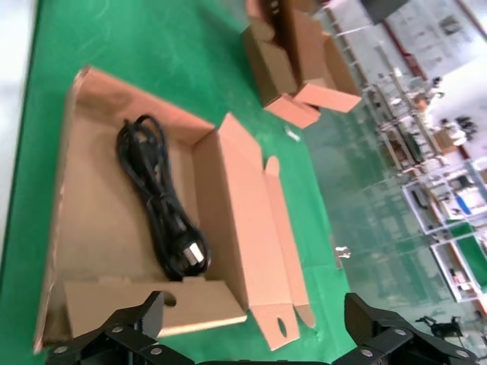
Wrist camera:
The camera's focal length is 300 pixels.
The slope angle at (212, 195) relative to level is 81 degrees.
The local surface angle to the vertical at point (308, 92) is 3 degrees.
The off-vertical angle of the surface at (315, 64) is 19 degrees.
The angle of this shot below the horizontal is 35 degrees.
